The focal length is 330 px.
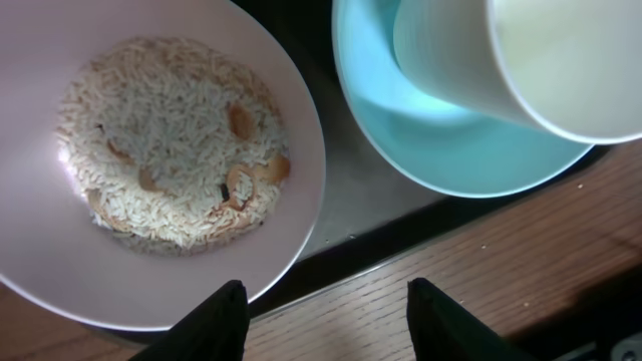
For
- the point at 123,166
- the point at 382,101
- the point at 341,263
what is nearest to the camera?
the point at 123,166

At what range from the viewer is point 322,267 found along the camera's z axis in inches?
6.70

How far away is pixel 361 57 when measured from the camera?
14.4 cm

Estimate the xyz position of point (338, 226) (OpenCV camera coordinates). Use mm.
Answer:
(8, 23, 167)

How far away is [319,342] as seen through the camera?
185 mm

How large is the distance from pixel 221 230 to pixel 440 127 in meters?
0.11

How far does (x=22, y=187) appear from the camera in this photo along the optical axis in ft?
0.38

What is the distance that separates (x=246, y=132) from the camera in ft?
0.45

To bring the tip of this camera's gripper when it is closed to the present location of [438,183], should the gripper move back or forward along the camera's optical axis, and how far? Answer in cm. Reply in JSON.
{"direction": "forward", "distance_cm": 2.7}

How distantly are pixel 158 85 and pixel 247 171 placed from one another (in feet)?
0.16

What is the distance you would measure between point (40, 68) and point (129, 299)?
3.61 inches

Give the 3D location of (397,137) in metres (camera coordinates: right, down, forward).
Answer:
(0.033, -0.019, 0.145)

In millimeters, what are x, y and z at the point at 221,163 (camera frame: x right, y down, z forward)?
(-43, -7, 135)

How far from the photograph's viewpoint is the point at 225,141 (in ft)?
0.44

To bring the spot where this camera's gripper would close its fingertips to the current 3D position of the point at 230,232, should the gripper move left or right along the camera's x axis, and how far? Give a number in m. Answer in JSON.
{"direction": "left", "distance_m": 0.040}

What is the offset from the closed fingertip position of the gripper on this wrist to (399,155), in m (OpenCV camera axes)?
(0.030, -0.043, 0.031)

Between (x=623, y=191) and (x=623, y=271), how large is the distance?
57 mm

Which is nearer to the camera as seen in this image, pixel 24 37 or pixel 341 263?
pixel 24 37

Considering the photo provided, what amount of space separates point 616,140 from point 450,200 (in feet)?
0.32

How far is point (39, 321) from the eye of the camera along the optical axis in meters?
0.16

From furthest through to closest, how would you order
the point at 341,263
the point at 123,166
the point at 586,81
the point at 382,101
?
the point at 341,263, the point at 382,101, the point at 123,166, the point at 586,81

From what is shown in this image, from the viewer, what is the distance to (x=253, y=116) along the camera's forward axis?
0.14 metres

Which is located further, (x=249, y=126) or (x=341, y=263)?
(x=341, y=263)

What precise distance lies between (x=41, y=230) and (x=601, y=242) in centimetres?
28.8

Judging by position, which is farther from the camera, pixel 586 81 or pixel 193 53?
pixel 193 53

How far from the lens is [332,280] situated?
170 mm

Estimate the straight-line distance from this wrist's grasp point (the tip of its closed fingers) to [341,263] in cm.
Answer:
7.7
